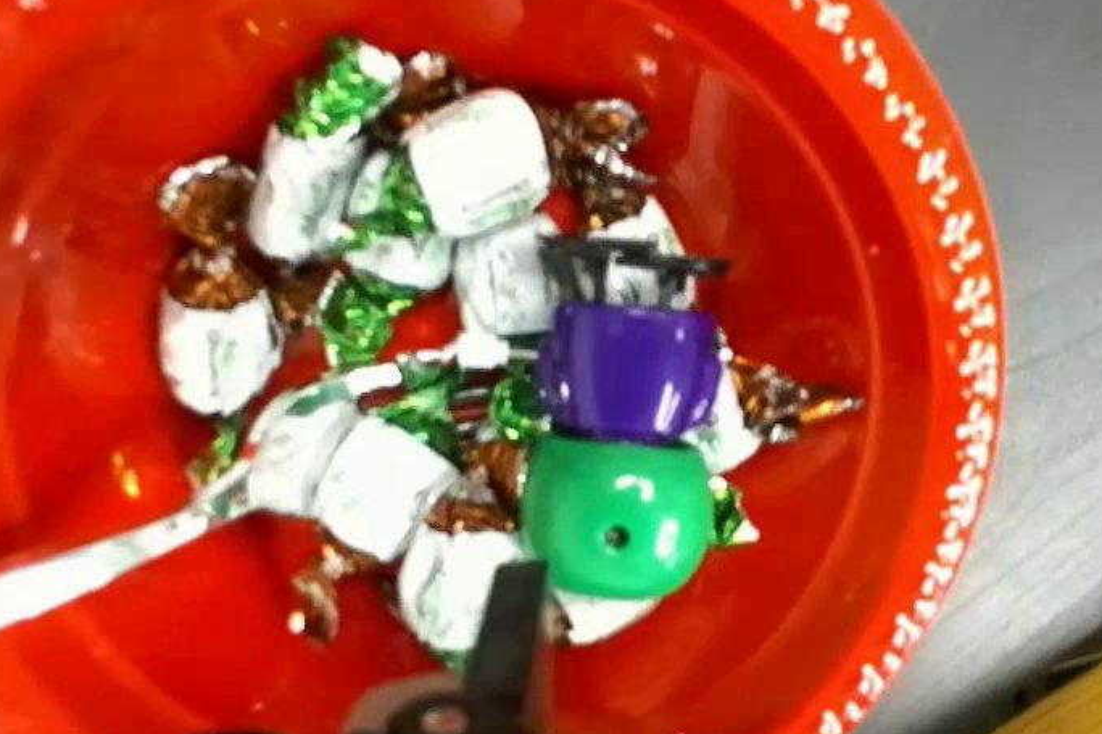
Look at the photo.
If the camera pans right, does the red bowl @ <100, 55> leave the frame later or earlier than whatever is at the centre right now?
A. later
B. earlier
B. earlier
Where would the red bowl @ <100, 55> land, bottom or top, once the image is given a quarter-turn counterclockwise?
A. top
B. bottom
B. bottom
